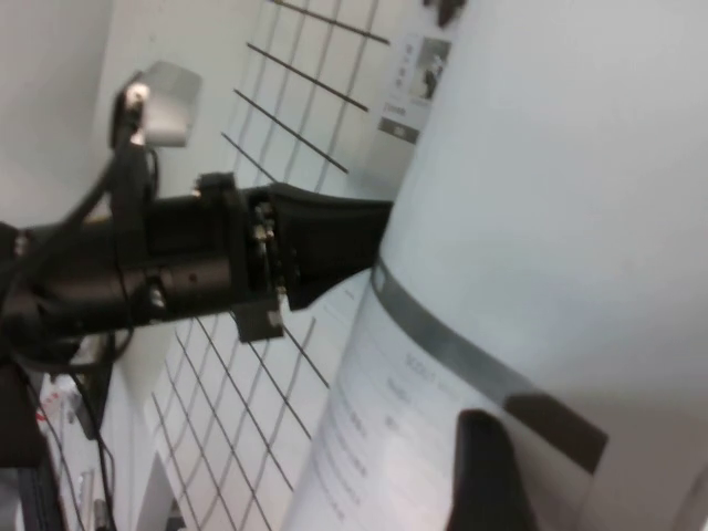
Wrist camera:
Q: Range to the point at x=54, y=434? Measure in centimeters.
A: Close to 103.6 cm.
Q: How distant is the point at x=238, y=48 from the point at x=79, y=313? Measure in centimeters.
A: Best guess: 35.9 cm.
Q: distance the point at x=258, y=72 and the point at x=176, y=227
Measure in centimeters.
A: roughly 28.6 cm
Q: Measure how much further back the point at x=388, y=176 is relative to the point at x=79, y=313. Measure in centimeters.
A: Depth difference is 7.3 cm.
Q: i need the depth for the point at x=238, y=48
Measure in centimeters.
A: It's 59.4 cm away.
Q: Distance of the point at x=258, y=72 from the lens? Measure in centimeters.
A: 55.5 cm from the camera.
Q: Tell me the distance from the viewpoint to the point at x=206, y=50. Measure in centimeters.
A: Estimated at 66.2 cm.
